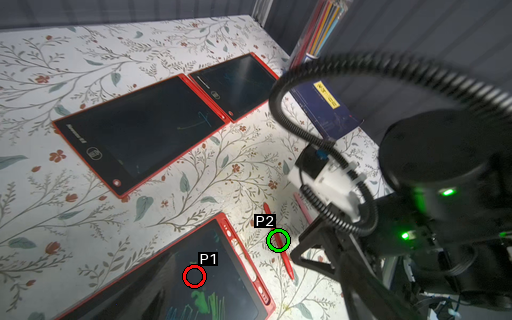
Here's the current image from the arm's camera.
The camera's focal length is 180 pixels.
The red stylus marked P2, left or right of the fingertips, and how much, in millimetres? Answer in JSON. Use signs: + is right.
{"right_mm": 36}
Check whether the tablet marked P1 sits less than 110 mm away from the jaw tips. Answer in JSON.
{"estimate": false}
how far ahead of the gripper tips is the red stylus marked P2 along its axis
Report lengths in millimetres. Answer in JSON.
{"estimate_mm": 139}
